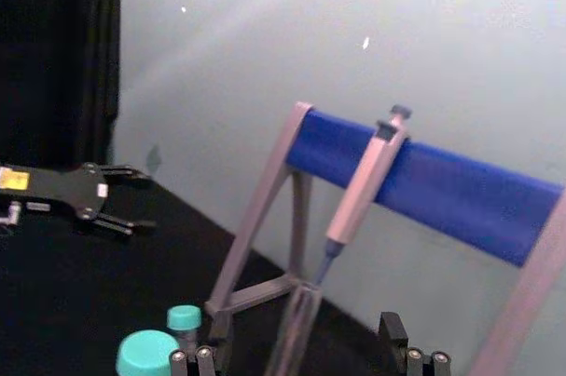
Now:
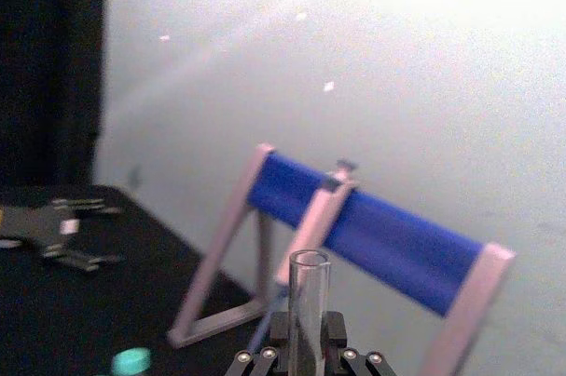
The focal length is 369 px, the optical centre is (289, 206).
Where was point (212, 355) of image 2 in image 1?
[250, 328]
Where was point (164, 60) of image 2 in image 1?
[183, 33]
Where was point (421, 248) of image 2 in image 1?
[489, 195]
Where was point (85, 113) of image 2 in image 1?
[101, 94]
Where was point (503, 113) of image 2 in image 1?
out of view
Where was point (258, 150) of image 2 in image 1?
[296, 108]
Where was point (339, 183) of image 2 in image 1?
[394, 130]
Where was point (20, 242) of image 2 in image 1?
[49, 206]
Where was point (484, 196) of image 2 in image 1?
[546, 147]
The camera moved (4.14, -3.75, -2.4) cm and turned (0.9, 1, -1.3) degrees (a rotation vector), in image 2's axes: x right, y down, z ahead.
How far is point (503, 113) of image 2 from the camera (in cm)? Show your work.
Match in image 1: out of view, so can't triangulate
Depth ≈ 37.3 cm
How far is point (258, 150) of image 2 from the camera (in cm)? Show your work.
Match in image 1: (296, 108)
Lens distortion: small
Without the rotation = (296, 108) rotated by (-0.9, -1, 1.3) degrees = (292, 114)
Parallax in y = 114 - 150 = -36 px
Pixels from centre = 114 - 206 = -92 px
Depth = (focal length × move down - pixels from centre × move ahead) / parallax = (369 × (-3.75) - (-92) × (-2.4)) / (-36) = (-1383.75 - 220.8) / (-36) = -1604.55 / (-36) = 44.6 cm
